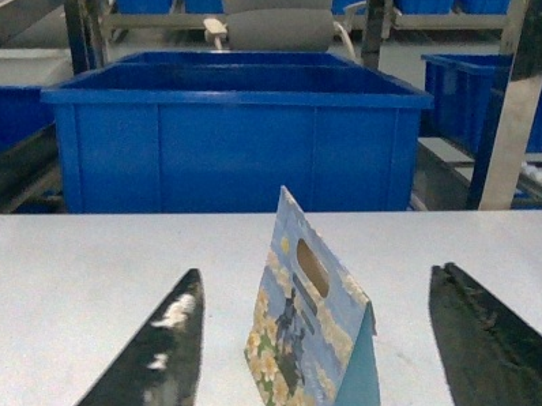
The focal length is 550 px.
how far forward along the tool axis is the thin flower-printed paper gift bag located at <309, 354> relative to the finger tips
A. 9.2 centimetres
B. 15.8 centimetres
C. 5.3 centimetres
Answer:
B.
